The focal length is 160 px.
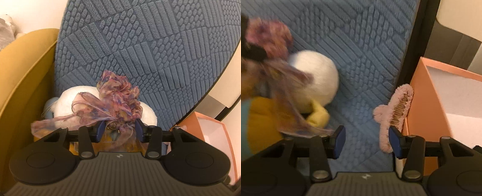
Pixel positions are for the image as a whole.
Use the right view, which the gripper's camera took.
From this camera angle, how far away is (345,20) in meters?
0.218

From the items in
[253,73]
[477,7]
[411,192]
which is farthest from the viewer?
[477,7]

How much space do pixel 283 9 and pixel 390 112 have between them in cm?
24.9

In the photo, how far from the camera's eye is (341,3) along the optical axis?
0.202 metres

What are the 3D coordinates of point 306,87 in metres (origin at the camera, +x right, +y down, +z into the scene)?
(-0.075, -0.014, 0.198)

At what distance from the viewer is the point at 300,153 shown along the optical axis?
8.1cm

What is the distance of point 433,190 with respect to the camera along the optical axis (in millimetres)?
45

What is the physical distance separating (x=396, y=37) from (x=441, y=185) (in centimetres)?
22.0

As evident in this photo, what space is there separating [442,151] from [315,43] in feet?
0.809

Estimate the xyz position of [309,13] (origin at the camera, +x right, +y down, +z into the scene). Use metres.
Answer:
(-0.086, -0.136, 0.213)

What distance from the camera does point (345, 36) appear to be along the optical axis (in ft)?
0.771

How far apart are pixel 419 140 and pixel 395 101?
14.5cm

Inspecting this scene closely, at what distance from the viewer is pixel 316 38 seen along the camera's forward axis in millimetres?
241

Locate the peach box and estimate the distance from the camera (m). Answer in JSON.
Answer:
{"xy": [423, 109], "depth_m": 0.184}

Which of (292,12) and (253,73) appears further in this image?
(292,12)

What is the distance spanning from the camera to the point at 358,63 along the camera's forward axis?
0.856 feet

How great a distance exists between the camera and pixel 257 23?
0.164 m

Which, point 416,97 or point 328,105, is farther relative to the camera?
point 328,105
